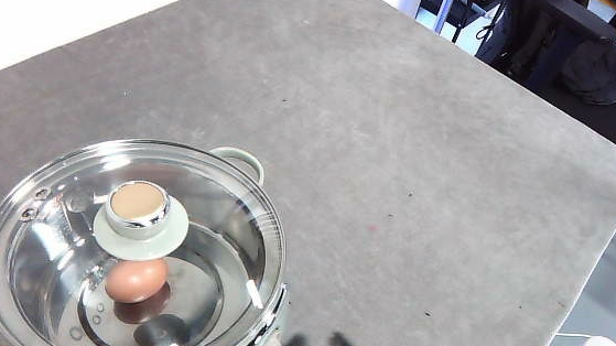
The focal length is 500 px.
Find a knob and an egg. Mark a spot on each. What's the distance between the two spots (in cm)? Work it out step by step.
Knob: pixel (139, 212), depth ≈ 37.5 cm
Egg: pixel (134, 279), depth ≈ 43.6 cm
Difference across the image ≈ 6.0 cm
Depth difference = 43.6 − 37.5 = 6.1 cm
Total distance = √(difference across the image² + depth difference²) = √(6.0² + 6.1²) = 8.6 cm
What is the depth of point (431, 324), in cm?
58.5
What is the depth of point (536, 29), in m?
1.513
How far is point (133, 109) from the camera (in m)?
0.701
